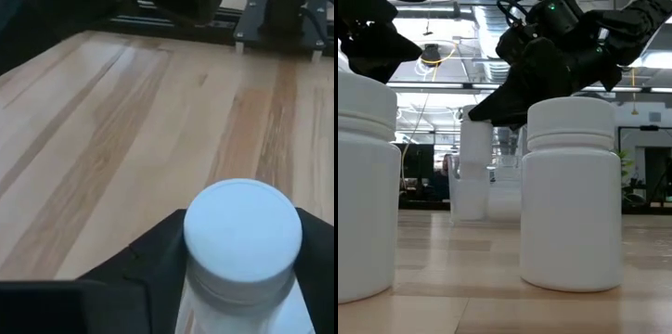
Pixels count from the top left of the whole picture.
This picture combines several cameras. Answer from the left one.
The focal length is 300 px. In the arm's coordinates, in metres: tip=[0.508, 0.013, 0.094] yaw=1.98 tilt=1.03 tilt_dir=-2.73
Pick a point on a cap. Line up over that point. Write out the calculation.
Cap: pixel (195, 287)
Where the gripper would land: (238, 220)
Error right in the image ≈ -0.014 m
Error up in the image ≈ -0.023 m
Image right, in the arm's axes = (cos(yaw), sin(yaw)) = (cos(1.98), sin(1.98)) = (-0.398, 0.917)
Image up, in the arm's axes = (-sin(yaw), cos(yaw)) = (-0.917, -0.398)
Move = error right · image right + error up · image up = -0.014 · (-0.398, 0.917) + (-0.023) · (-0.917, -0.398) = (0.027, -0.004) m
Target = tip + move = (0.508, 0.013) + (0.027, -0.004) = (0.535, 0.009) m
Length of the move = √(0.027² + (-0.004)²) = 0.027 m
Lined up before moving (within 0.02 m)? 0.027 ≥ 0.02, so no
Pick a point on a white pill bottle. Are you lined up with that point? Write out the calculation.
White pill bottle: pixel (241, 233)
Where the gripper would land: (238, 220)
Error right in the image ≈ -0.001 m
Error up in the image ≈ -0.013 m
Image right, in the arm's axes = (cos(yaw), sin(yaw)) = (cos(1.98), sin(1.98)) = (-0.398, 0.917)
Image up, in the arm's axes = (-sin(yaw), cos(yaw)) = (-0.917, -0.398)
Move = error right · image right + error up · image up = -0.001 · (-0.398, 0.917) + (-0.013) · (-0.917, -0.398) = (0.012, 0.004) m
Target = tip + move = (0.508, 0.013) + (0.012, 0.004) = (0.520, 0.017) m
Length of the move = √(0.012² + 0.004²) = 0.013 m
Lined up (within 0.02 m)? 0.013 < 0.02, so yes
